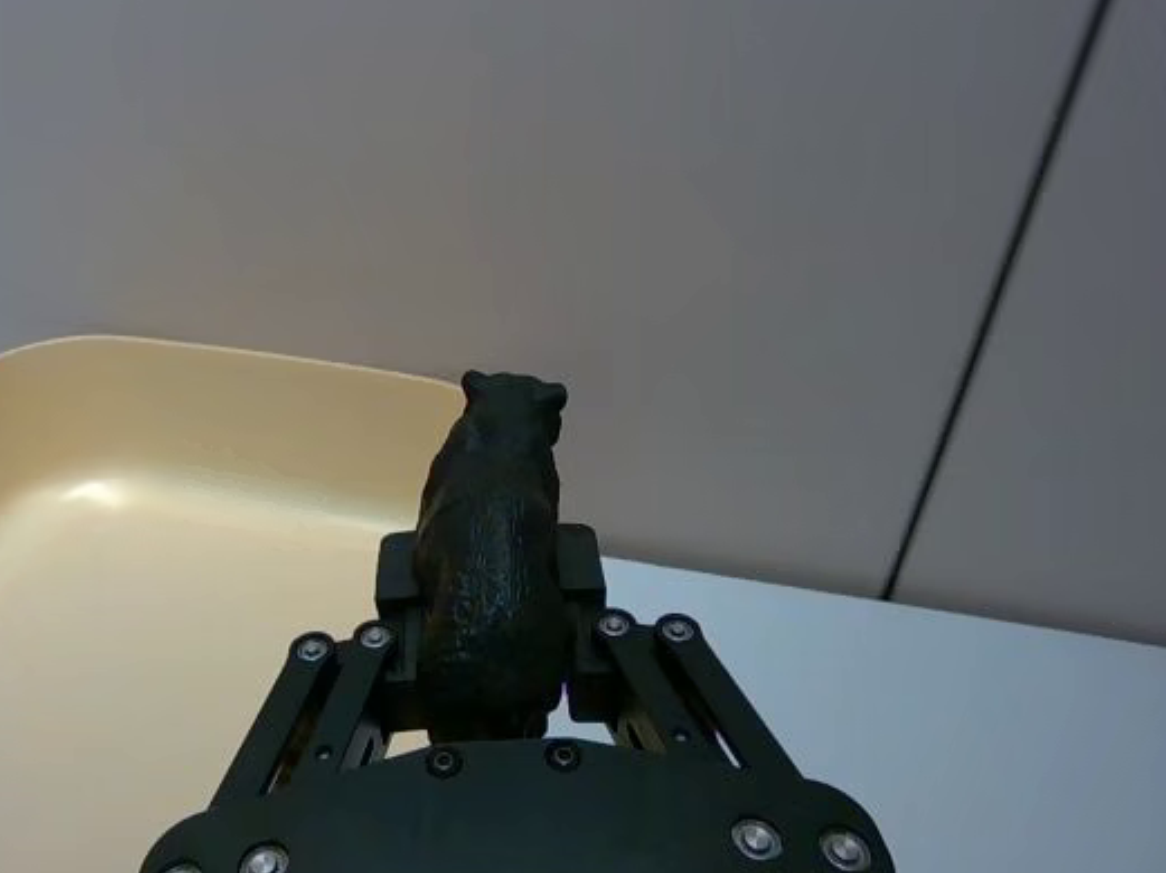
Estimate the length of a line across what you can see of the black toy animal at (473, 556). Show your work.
Real span ≈ 2.5 cm
Endpoints: (415, 557), (556, 556)
Span in the image = sqrt((556 - 415)^2 + (557 - 556)^2) = 141 px
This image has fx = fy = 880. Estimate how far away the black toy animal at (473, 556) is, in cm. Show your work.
Distance from the camera = focal length * real span / span in the image = 880 * 2.5 / 141 = 15.6 cm
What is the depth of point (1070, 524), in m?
0.362
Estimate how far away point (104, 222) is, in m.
0.384
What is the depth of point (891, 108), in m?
0.292
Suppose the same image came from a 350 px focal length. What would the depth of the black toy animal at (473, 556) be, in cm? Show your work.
Distance from the camera = focal length * real span / span in the image = 350 * 2.5 / 141 = 6.2 cm
